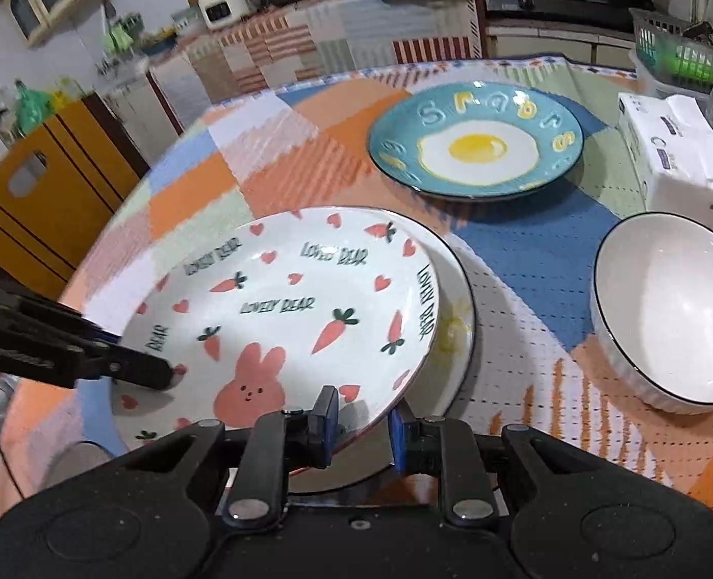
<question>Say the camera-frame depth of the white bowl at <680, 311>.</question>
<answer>0.166 meters</answer>
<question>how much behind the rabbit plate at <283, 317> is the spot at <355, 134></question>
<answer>0.186 meters</answer>
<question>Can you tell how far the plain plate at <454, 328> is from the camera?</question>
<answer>0.198 meters</answer>
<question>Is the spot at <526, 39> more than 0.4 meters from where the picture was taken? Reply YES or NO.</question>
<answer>YES</answer>
